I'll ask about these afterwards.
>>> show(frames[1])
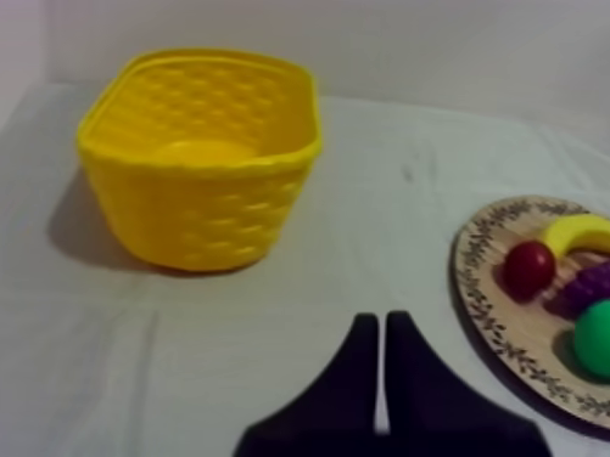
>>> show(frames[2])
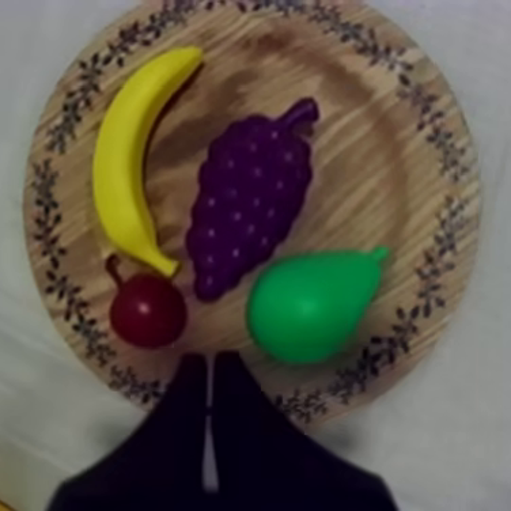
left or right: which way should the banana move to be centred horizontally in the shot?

right

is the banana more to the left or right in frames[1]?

right

